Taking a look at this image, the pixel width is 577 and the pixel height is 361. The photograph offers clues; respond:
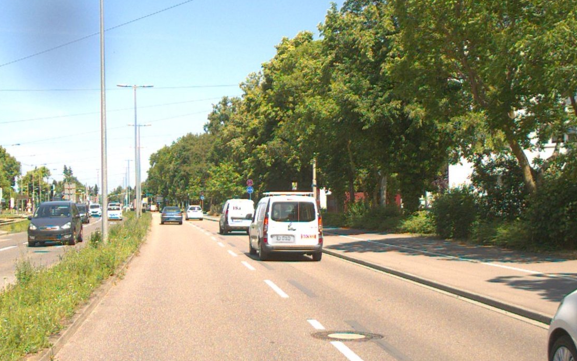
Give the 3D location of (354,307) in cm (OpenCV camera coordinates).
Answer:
(98, 182, 1283)

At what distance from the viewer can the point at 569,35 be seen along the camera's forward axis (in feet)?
62.9

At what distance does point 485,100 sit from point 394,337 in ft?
58.1

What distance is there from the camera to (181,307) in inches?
499

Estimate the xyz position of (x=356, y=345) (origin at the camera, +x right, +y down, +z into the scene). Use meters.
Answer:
(0.75, 1.73, 9.40)

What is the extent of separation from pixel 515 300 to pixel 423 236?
2150cm

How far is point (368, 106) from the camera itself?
121 feet

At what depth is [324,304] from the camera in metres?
13.4

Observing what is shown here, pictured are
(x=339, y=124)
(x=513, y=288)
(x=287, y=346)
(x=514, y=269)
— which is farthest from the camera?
(x=339, y=124)

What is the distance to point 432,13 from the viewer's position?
28.1 m

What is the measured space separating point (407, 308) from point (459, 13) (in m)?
14.1

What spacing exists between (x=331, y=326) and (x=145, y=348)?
2905 millimetres

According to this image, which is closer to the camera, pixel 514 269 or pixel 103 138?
pixel 514 269

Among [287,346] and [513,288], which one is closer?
[287,346]

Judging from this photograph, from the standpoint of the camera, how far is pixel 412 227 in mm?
37643

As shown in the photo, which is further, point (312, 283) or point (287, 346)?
point (312, 283)

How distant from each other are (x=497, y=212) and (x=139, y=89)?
2855cm

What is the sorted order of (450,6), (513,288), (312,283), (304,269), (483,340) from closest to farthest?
(483,340), (513,288), (312,283), (304,269), (450,6)

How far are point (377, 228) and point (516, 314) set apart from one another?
3062cm

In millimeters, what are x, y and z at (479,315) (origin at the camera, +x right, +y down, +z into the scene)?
(2668, 1800, 12154)

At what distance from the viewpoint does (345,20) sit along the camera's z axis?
37597 millimetres

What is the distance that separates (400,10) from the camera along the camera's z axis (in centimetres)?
2576

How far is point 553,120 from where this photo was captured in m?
27.0
